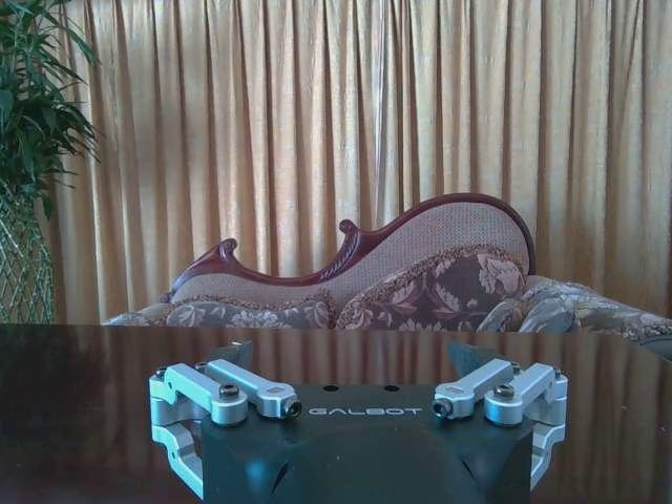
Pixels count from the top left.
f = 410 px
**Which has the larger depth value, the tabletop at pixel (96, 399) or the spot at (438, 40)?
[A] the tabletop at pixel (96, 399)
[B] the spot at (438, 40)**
B

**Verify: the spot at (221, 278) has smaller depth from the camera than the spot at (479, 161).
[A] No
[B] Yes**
B

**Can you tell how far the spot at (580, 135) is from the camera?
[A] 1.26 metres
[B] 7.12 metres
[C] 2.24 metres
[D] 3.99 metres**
C

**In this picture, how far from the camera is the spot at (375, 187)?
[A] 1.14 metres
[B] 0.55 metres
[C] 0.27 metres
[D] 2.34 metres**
D

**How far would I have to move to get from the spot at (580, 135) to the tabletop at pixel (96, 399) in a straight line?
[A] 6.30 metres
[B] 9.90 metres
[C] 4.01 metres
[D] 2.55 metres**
D

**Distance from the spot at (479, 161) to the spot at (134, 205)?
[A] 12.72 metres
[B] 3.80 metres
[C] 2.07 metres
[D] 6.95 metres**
C

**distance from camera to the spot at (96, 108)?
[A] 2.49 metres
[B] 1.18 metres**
A

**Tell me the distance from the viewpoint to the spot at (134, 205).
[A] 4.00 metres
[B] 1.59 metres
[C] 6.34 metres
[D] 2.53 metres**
D

